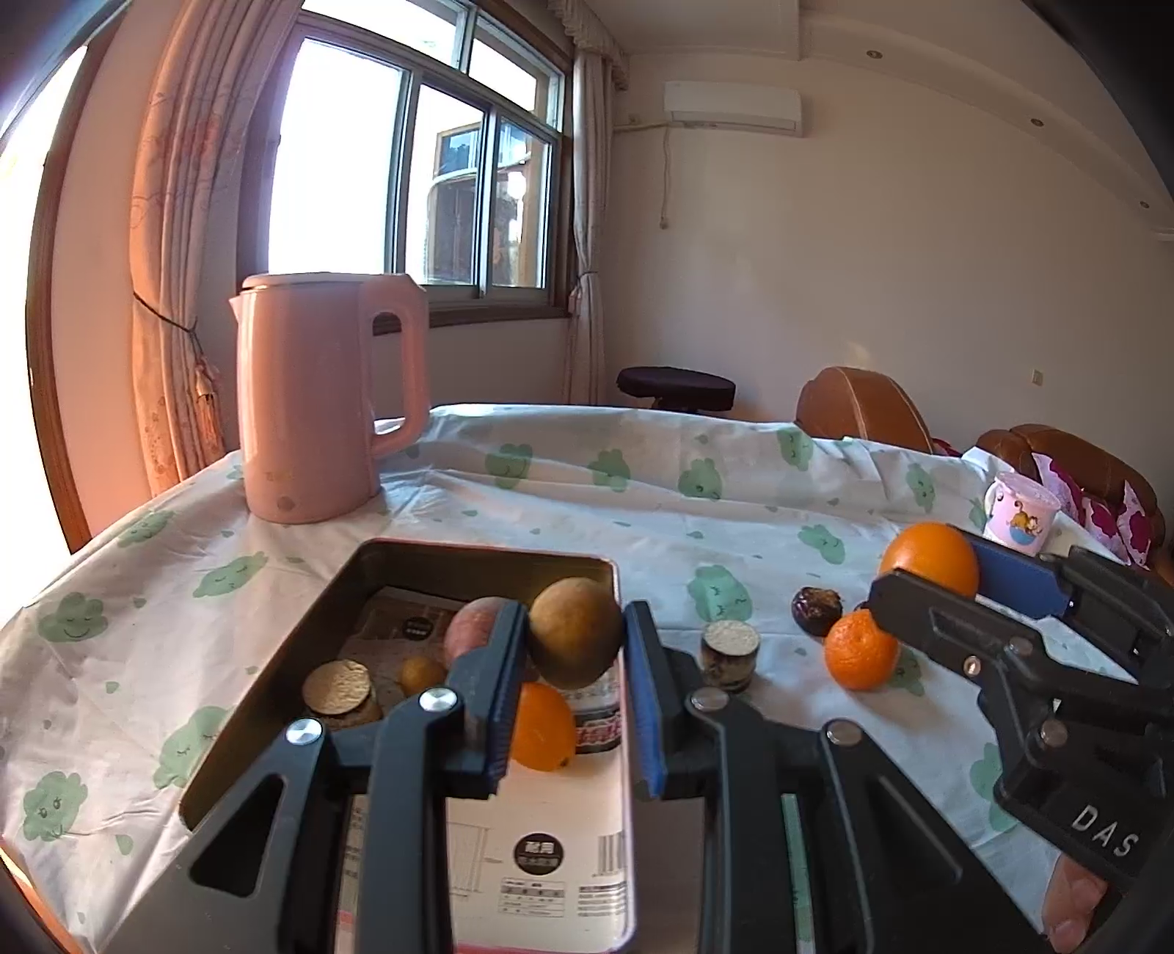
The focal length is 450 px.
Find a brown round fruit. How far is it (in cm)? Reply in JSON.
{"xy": [577, 627], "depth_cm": 10.6}
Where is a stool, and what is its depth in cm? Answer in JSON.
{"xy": [674, 389], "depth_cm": 201.0}
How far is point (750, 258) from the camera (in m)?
2.082
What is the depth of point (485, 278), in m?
1.697
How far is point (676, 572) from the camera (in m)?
0.311
